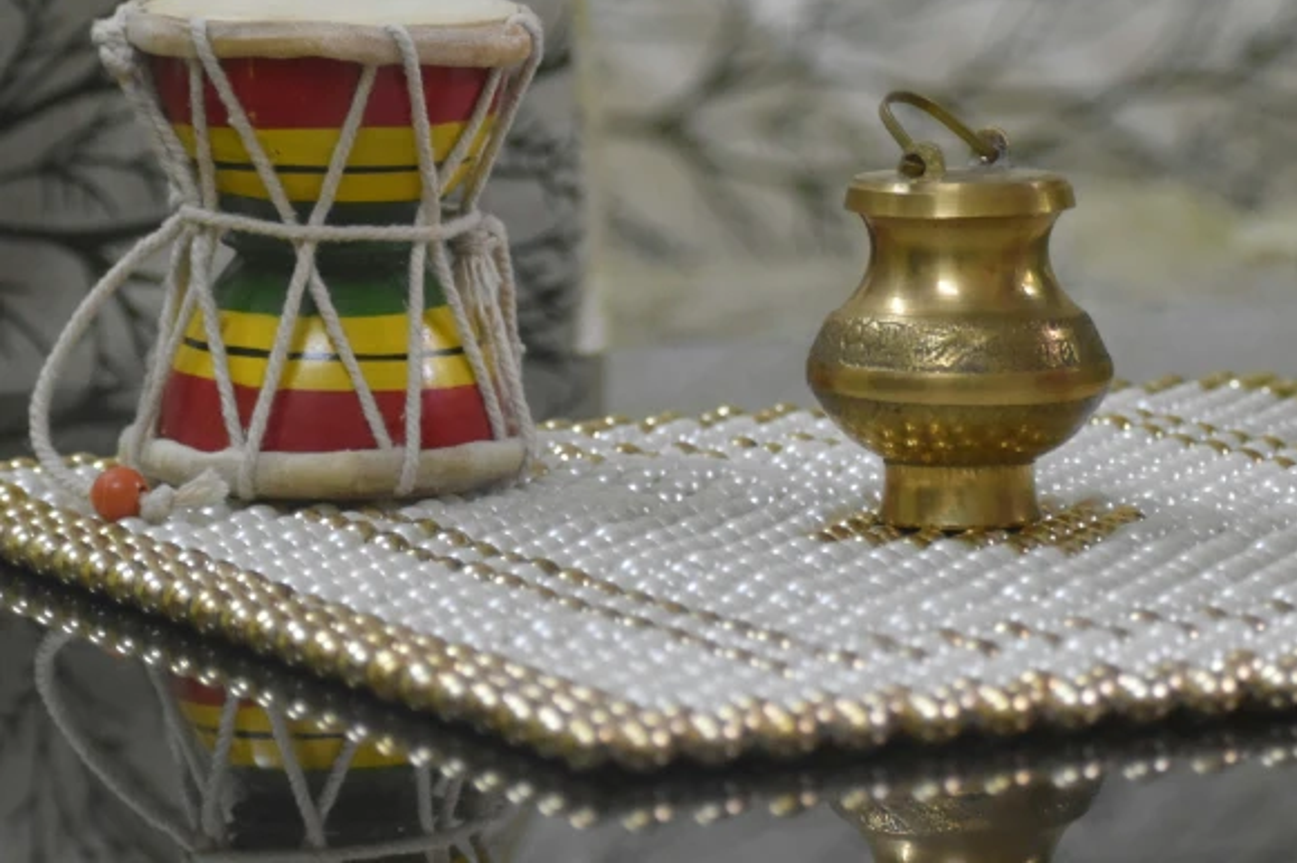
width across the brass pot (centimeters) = 6
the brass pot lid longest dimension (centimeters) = 4
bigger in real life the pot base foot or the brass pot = brass pot
